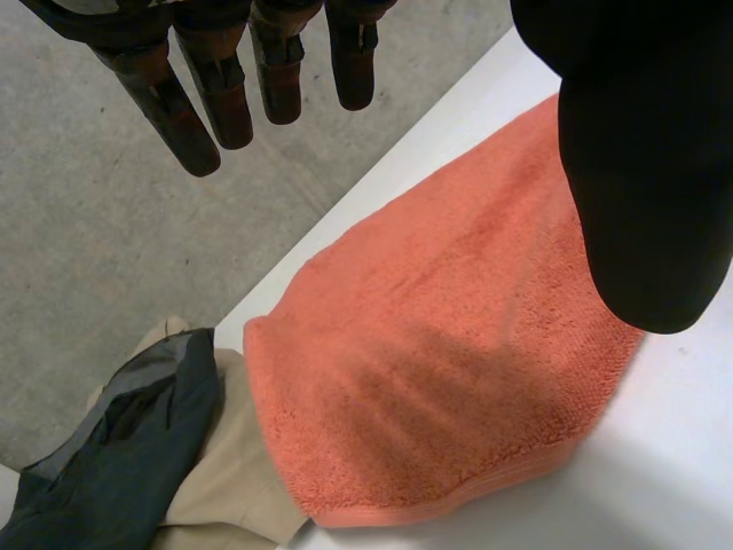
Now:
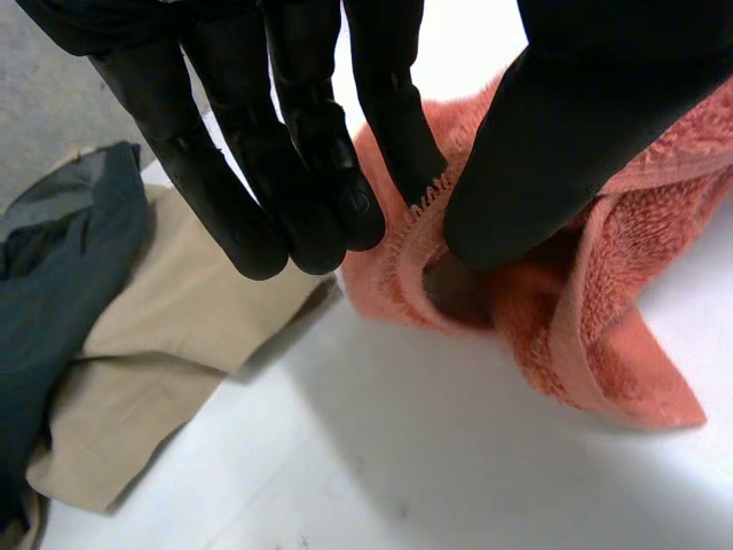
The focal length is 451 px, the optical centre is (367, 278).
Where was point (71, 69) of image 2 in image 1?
[163, 254]
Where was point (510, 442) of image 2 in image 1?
out of view
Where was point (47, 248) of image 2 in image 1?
[140, 415]
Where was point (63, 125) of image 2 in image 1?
[156, 296]
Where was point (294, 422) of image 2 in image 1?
out of view
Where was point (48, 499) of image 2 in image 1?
out of view
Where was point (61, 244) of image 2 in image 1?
[151, 413]
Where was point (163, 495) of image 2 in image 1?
out of view
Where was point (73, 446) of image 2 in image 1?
out of view
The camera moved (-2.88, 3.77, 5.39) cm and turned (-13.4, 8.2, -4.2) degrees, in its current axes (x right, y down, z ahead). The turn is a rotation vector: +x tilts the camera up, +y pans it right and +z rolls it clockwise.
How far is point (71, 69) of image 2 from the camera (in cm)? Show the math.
In image 1: (163, 254)
Lens distortion: small
Without the rotation = (163, 254) rotated by (13.4, -8.2, 4.2) degrees = (74, 118)
Parallax in y = 118 − 69 = 49 px
Pixels from centre = 118 − 278 = -160 px
Depth = (focal length × move down − pixels from centre × move ahead) / parallax = (451 × 3.77 − (-160) × 5.39) / 49 = (1700.27 − (-862.4)) / 49 = 2562.67 / 49 = 52.3 cm
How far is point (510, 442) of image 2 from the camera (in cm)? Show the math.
In image 1: out of view, so can't triangulate
Estimated depth ≈ 15.4 cm
